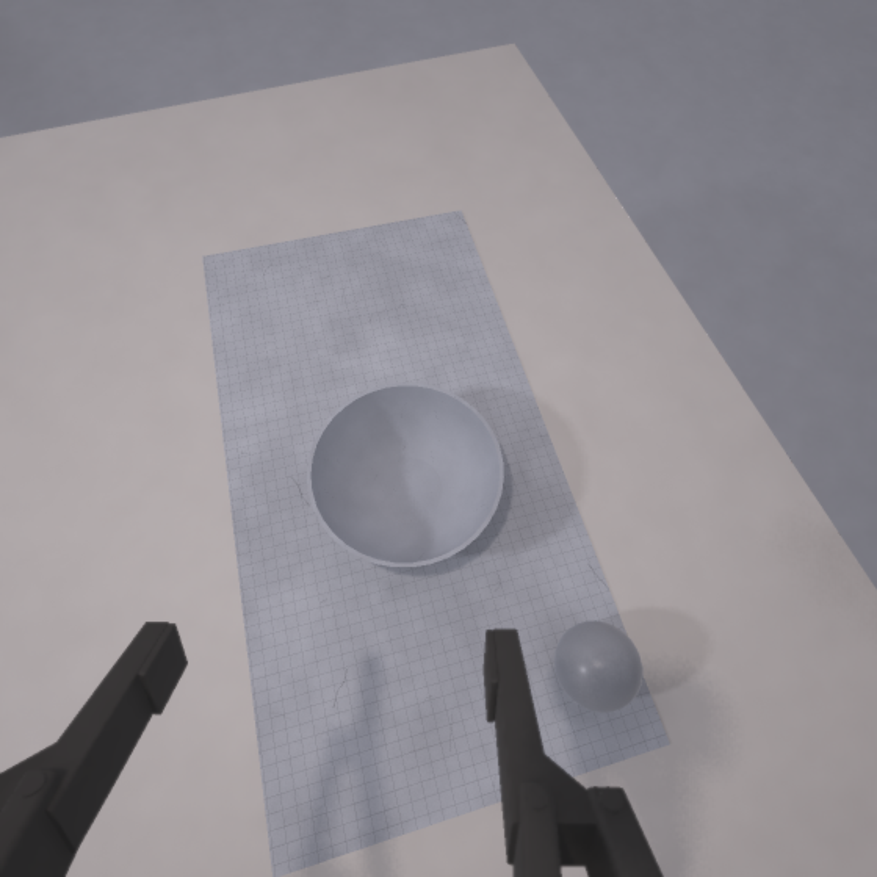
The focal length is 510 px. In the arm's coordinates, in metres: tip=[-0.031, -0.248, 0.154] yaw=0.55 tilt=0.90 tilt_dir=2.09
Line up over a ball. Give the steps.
Ball: pixel (599, 666)
Where the gripper would land if lowered vertically: (386, 657)
Gap right in the image ≈ 0.136 m
Gap up in the image ≈ -0.004 m
Image right, in the arm's axes = (cos(yaw), sin(yaw)) = (cos(0.55), sin(0.55)) = (0.853, 0.523)
Image up, in the arm's axes = (-sin(yaw), cos(yaw)) = (-0.523, 0.853)
Move = gap right × image right + gap up × image up = 0.136 × (0.853, 0.523) + (-0.004) × (-0.523, 0.853) = (0.118, 0.068) m
New position = tip + move = (-0.031, -0.248) + (0.118, 0.068) = (0.087, -0.180) m
Distance to move = √(0.118² + 0.068²) = 0.136 m
Lined up before moving (within 0.02 m)? 0.136 ≥ 0.02, so no
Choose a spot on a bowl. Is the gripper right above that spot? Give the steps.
Bowl: pixel (404, 475)
Where the gripper would land if lowered vertically: (386, 657)
Gap right in the image ≈ 0.008 m
Gap up in the image ≈ 0.139 m
Image right, in the arm's axes = (cos(yaw), sin(yaw)) = (cos(0.55), sin(0.55)) = (0.853, 0.523)
Image up, in the arm's axes = (-sin(yaw), cos(yaw)) = (-0.523, 0.853)
Move = gap right × image right + gap up × image up = 0.008 × (0.853, 0.523) + 0.139 × (-0.523, 0.853) = (-0.066, 0.123) m
New position = tip + move = (-0.031, -0.248) + (-0.066, 0.123) = (-0.097, -0.125) m
Distance to move = √((-0.066)² + 0.123²) = 0.140 m
Lined up (within 0.02 m)? 0.140 ≥ 0.02, so no
